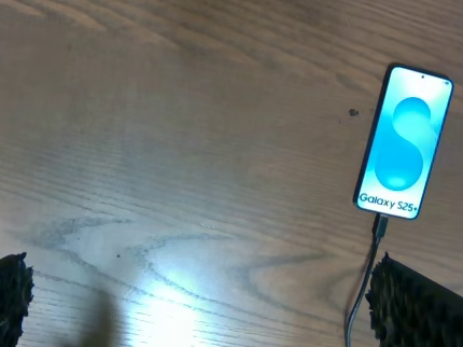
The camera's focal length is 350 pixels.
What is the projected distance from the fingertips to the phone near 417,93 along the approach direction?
11.5 in
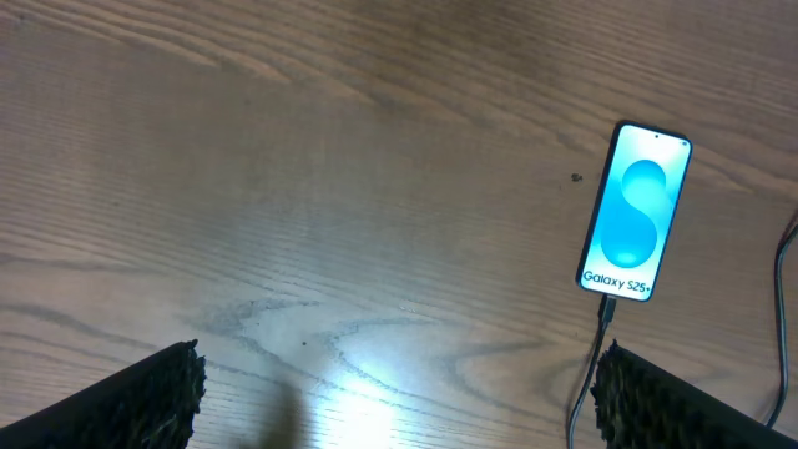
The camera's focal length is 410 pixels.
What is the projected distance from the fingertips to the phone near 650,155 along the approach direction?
11.5 in
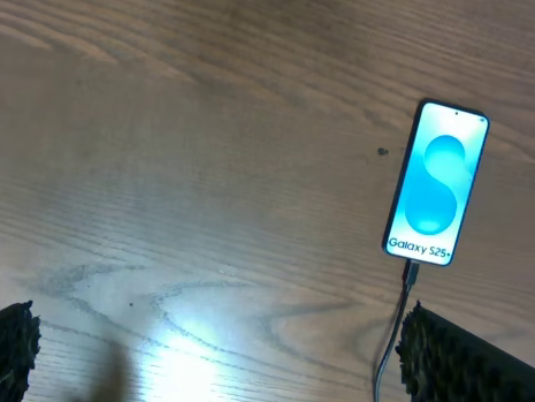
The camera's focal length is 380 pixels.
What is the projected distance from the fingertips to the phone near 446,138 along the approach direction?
11.4 in
